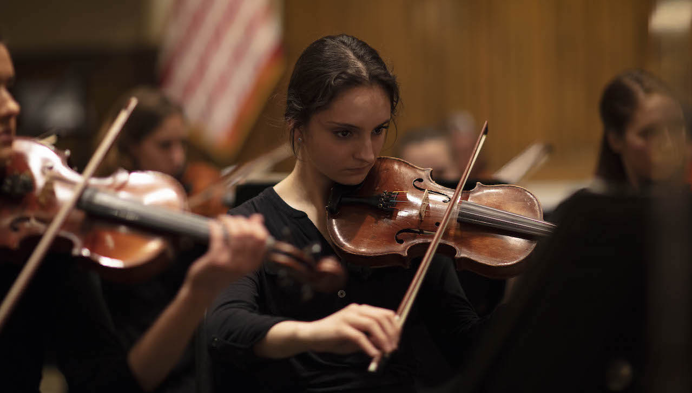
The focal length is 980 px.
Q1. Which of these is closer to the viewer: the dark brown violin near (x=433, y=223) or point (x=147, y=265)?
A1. point (x=147, y=265)

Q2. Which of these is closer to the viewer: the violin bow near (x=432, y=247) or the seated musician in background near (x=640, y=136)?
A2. the violin bow

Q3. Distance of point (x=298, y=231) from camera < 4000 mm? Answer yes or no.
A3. yes

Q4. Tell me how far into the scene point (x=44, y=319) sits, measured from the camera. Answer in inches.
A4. 58.8 in

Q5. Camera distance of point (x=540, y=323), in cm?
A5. 126.5 cm

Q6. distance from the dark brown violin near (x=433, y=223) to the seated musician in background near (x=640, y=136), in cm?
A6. 57.5 cm

